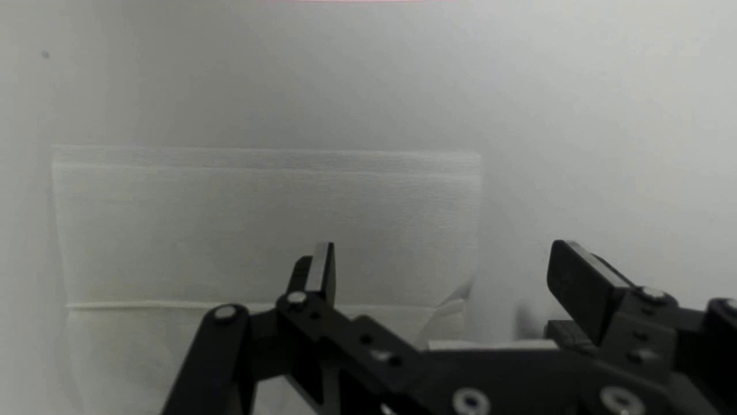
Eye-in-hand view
<question>what depth is the napkin at x=230, y=230 at</question>
<answer>Estimated at 184 millimeters.</answer>
<question>How far is the surface at x=455, y=354 from me, looking through this camera?</question>
<answer>About 87 millimeters from the camera.</answer>
<question>For this image, is the camera closer to the surface at x=227, y=373 or not, when compared with the surface at x=178, y=355?</question>
<answer>Yep.</answer>
<question>What distance separates the surface at x=493, y=187 from the camera?</question>
<answer>That's 184 millimeters.</answer>
<question>Report the depth value at the surface at x=337, y=25.</question>
<answer>168 millimeters, roughly.</answer>
<question>how far the surface at x=178, y=355 from the napkin at x=230, y=230</question>
<answer>My estimate is 69 millimeters.</answer>
<question>What is the depth value of the surface at x=223, y=136?</question>
<answer>Its depth is about 176 millimeters.</answer>
